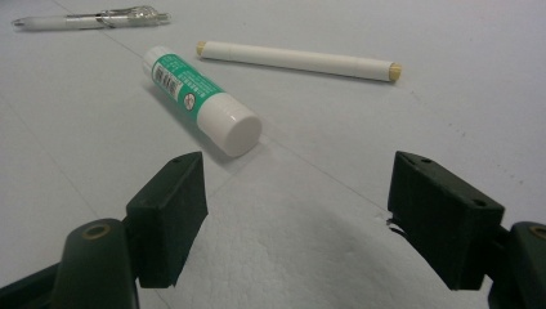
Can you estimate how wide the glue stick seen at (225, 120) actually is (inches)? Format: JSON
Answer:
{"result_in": 0.8}
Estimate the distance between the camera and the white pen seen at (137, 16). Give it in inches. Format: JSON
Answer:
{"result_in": 10.0}
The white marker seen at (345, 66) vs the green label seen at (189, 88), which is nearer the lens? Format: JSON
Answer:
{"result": "green label"}
